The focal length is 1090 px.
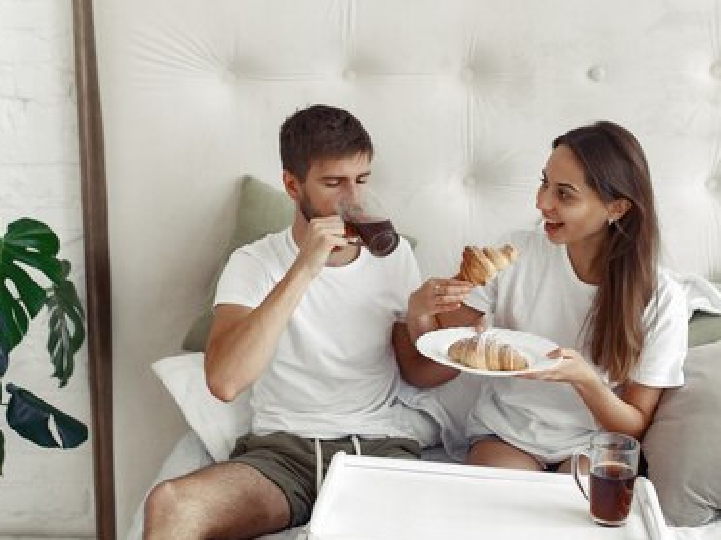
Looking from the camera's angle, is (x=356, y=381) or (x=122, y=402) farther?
(x=122, y=402)

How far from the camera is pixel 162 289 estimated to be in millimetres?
2305

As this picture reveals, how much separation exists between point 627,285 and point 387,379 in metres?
0.47

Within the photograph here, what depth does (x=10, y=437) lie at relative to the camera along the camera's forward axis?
8.12ft

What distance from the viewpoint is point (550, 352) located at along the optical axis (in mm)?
1718

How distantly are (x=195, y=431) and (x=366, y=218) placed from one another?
2.04 feet

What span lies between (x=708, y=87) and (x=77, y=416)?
1.52 metres

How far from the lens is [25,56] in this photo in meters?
2.26

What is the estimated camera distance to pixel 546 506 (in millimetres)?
1563

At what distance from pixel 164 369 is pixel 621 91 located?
3.41 feet

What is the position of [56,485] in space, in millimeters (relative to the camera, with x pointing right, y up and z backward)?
(-694, -492, -2493)

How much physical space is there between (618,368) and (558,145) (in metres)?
0.39

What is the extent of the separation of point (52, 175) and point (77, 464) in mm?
662

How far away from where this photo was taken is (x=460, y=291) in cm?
177

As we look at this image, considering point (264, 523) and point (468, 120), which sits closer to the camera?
point (264, 523)

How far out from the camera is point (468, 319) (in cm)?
192

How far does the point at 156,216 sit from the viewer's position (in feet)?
7.44

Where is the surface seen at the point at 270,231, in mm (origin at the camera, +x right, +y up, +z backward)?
(-177, 76, -2129)

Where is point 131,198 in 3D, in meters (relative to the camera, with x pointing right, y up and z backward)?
(-0.48, 0.15, -2.26)

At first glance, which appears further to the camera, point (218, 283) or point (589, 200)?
point (218, 283)

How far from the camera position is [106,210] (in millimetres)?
2287
